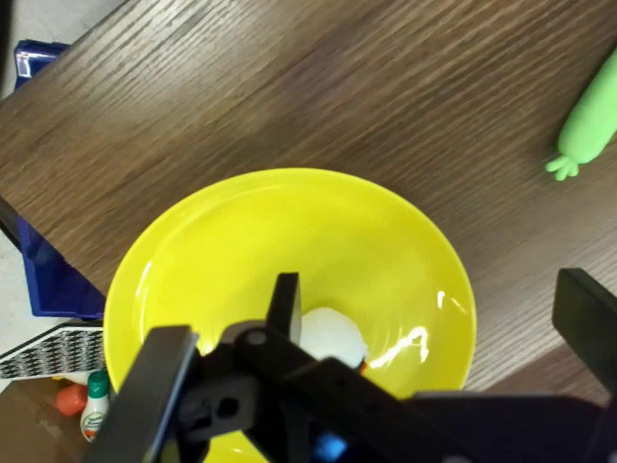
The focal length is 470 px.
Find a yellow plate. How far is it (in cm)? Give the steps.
Position in the image: (312, 222)
Edge pixels: (116, 274), (470, 286)
Span in the image = √((470 - 116)² + (286 - 274)²) = 354 px
Actual span ≈ 17.0 cm
Distance = focal length · actual span / span in the image = 470 · 17.0 / 354 = 22.6 cm
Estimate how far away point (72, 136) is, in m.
0.211
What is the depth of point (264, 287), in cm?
24.2
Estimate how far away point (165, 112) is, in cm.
21.2
